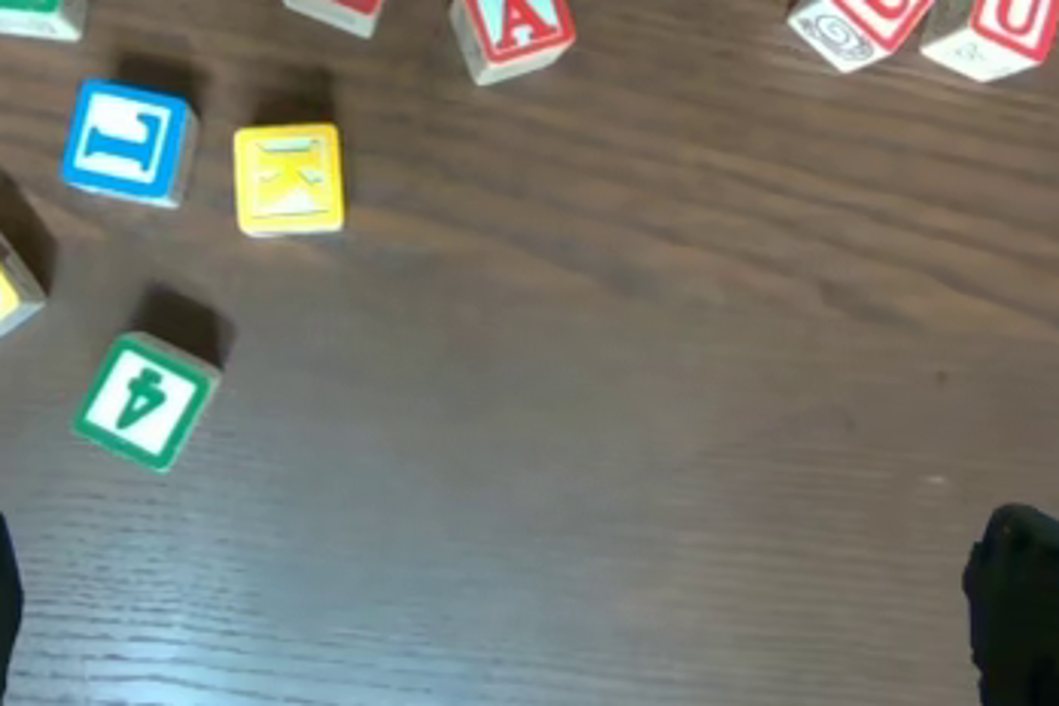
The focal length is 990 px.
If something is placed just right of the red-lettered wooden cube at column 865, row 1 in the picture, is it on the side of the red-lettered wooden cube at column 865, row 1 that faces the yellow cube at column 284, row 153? no
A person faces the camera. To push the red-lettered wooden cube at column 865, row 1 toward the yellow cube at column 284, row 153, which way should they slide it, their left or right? right
